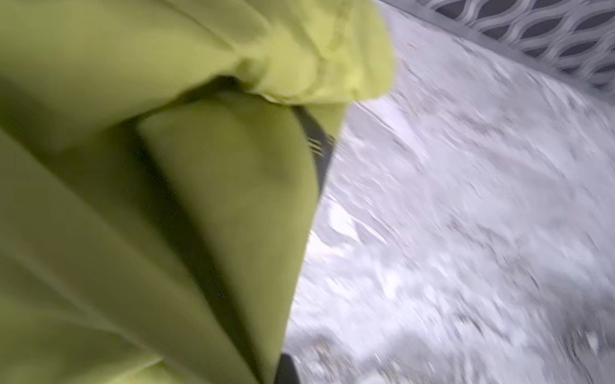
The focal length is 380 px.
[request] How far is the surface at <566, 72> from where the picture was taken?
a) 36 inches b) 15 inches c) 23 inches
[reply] c)
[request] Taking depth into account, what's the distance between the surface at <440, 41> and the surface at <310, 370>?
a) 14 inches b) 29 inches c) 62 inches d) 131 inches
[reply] a)
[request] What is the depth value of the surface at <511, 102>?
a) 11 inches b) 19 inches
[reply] b)
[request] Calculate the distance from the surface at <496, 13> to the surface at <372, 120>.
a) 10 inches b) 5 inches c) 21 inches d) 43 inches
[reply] a)
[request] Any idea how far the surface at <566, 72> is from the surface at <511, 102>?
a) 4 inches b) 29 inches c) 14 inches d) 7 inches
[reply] d)
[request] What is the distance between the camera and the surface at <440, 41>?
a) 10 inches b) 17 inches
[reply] b)
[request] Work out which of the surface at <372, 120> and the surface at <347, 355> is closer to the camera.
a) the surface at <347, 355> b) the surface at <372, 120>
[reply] a)
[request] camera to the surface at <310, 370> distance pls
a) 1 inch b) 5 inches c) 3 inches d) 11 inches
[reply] d)
